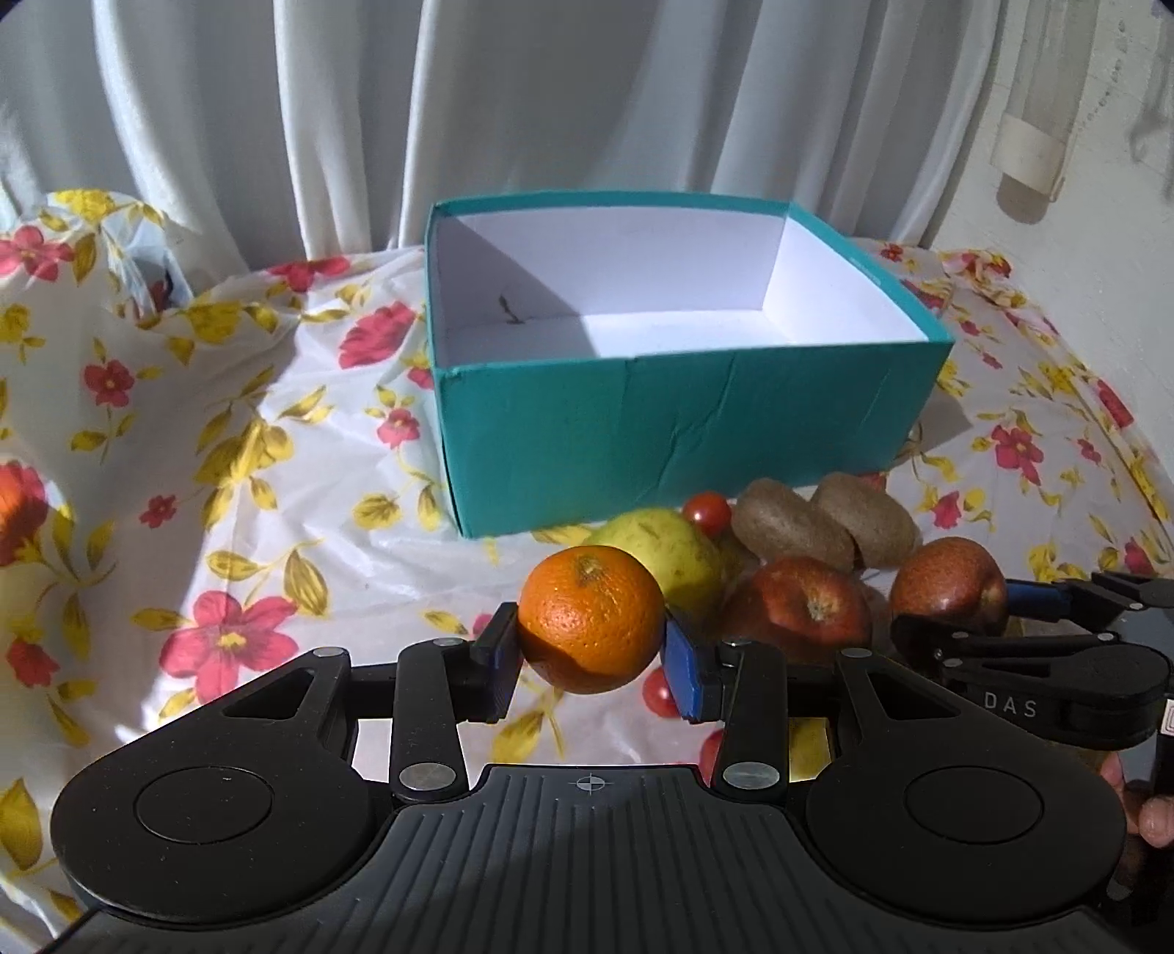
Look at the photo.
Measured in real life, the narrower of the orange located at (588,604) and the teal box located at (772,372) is the orange.
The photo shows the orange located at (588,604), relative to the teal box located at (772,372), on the left.
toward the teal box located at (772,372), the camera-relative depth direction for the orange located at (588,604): farther
